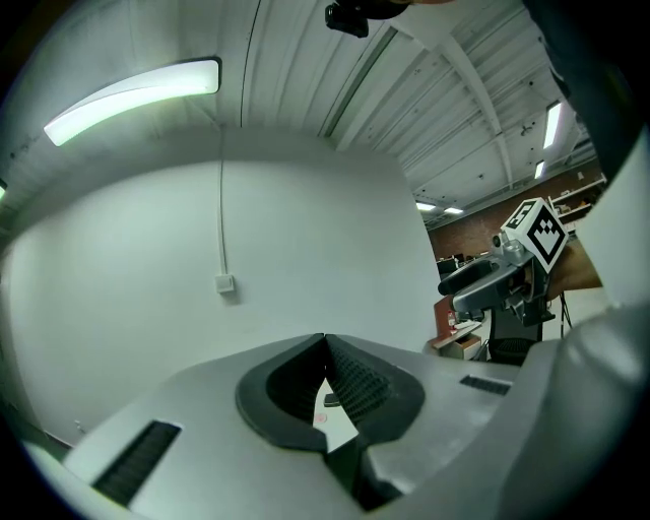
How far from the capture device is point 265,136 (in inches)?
42.41

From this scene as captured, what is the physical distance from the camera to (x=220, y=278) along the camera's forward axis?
0.71 metres

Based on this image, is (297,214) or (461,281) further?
(297,214)

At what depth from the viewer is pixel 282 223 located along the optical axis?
0.97 metres

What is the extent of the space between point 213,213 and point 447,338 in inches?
86.42

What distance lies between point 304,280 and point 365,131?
175.0 cm

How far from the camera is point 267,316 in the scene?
80.3 cm

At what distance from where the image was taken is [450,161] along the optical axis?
2023 millimetres

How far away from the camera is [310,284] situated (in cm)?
94.6

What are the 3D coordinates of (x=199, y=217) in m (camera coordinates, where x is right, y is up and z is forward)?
(-0.762, 0.246, 0.756)

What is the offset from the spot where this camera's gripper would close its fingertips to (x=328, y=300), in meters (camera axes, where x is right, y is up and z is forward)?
(0.010, -0.217, 0.862)

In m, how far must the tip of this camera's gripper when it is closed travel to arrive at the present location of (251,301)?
0.82

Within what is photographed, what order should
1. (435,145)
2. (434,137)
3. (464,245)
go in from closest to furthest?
(434,137), (435,145), (464,245)

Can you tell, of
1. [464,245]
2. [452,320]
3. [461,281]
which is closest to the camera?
[461,281]

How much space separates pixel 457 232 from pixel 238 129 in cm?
694.3

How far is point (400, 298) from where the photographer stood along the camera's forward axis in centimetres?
123.9

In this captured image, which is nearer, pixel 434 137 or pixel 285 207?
pixel 285 207

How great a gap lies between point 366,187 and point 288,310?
50.61 inches

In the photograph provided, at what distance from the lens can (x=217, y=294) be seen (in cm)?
72.1

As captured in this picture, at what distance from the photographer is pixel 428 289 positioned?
1.44m

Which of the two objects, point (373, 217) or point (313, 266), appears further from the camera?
point (373, 217)

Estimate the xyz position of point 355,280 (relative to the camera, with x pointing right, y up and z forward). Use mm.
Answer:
(219, -163, 1092)

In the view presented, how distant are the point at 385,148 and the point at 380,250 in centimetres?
149.9

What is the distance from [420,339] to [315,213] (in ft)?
4.95

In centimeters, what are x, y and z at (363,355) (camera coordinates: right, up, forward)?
(2.1, -5.4, 7.6)

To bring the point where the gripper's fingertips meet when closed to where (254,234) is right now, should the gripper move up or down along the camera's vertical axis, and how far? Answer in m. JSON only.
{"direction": "up", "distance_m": 0.202}

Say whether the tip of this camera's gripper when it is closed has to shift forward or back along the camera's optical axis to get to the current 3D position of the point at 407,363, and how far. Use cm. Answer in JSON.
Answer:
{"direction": "back", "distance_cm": 5.2}
